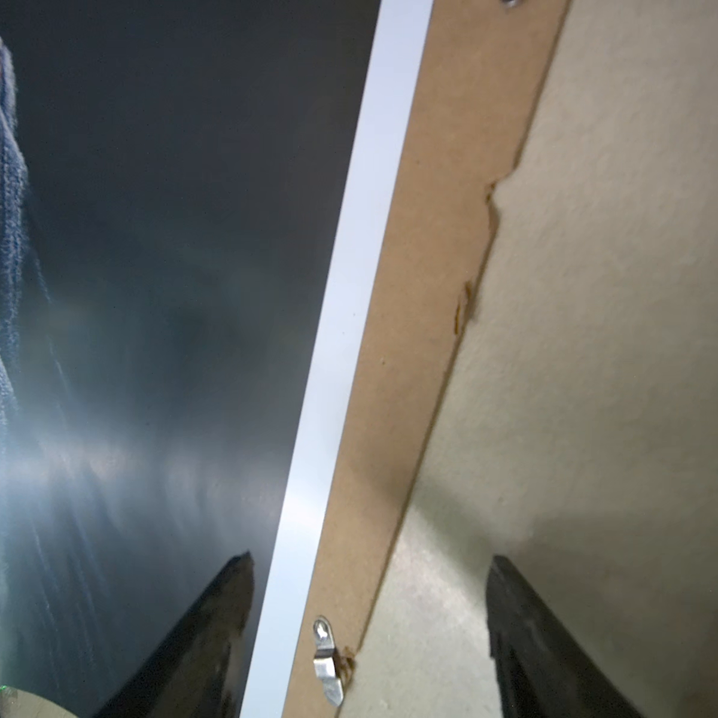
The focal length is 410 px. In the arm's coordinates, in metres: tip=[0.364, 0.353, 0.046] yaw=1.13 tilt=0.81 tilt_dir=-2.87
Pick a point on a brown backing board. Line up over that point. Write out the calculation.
Brown backing board: at (488, 51)
Going straight down, the gripper lands at: (416, 550)
Offset right in the image: about 0.027 m
Offset up in the image: about 0.128 m
Image right, in the arm's axes = (cos(yaw), sin(yaw)) = (cos(1.13), sin(1.13)) = (0.427, 0.904)
Image up, in the arm's axes = (-sin(yaw), cos(yaw)) = (-0.904, 0.427)
Move = offset right * image right + offset up * image up = 0.027 * (0.427, 0.904) + 0.128 * (-0.904, 0.427) = (-0.104, 0.079) m
New position = tip + move = (0.364, 0.353) + (-0.104, 0.079) = (0.260, 0.432) m
Length of the move = sqrt((-0.104)^2 + 0.079^2) = 0.131 m
Already lined up (within 0.02 m)? 0.131 >= 0.02, so no
